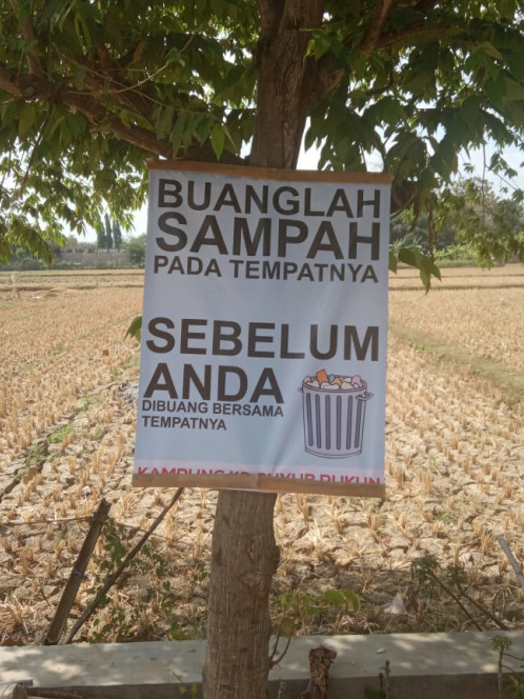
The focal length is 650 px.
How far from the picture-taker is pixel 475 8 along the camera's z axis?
113 inches

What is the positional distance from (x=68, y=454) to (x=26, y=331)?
23.3 ft

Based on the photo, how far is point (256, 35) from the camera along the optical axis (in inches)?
135

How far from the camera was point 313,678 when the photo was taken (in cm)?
245

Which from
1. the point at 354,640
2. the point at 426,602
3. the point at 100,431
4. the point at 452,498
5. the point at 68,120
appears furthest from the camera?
the point at 100,431

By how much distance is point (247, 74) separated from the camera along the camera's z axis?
2249mm

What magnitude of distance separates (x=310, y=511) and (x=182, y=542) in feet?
3.54

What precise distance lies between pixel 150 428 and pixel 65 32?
4.04 ft

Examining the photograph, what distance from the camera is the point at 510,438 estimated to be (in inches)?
273

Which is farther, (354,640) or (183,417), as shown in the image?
(354,640)

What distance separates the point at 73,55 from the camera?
6.94 ft

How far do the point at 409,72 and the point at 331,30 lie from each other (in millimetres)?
298

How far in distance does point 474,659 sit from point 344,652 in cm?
54

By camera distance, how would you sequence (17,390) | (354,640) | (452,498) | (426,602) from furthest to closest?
1. (17,390)
2. (452,498)
3. (426,602)
4. (354,640)

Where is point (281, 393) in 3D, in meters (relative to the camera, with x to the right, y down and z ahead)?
(0.06, 0.14, 2.10)

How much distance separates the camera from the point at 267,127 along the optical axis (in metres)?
2.11

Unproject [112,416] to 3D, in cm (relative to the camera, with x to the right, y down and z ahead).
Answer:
(-179, 80, 779)

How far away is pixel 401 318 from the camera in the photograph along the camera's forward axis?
1568cm

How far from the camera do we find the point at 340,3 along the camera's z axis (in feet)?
7.88

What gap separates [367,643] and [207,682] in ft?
2.90

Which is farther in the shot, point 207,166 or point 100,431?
point 100,431

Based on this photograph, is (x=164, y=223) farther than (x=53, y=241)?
No

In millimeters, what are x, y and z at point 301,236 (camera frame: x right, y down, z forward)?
(129, -369, 2102)
